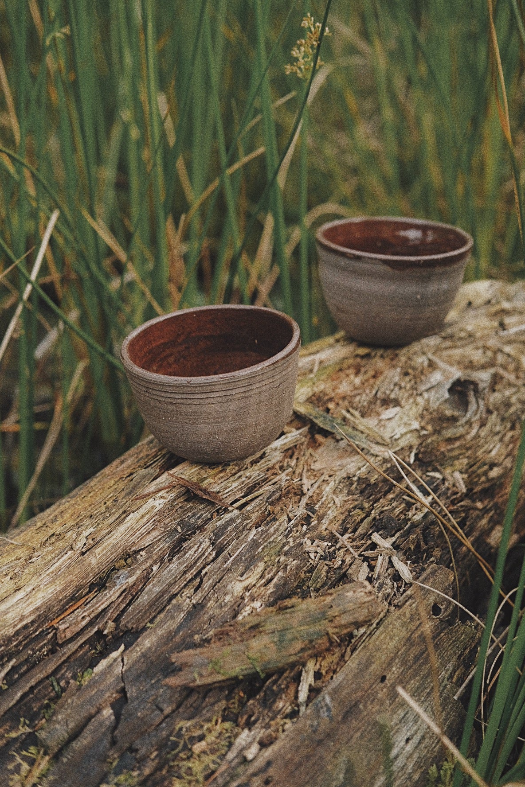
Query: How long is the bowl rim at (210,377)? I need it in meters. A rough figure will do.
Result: 0.10 m
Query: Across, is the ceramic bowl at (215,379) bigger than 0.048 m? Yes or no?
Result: yes
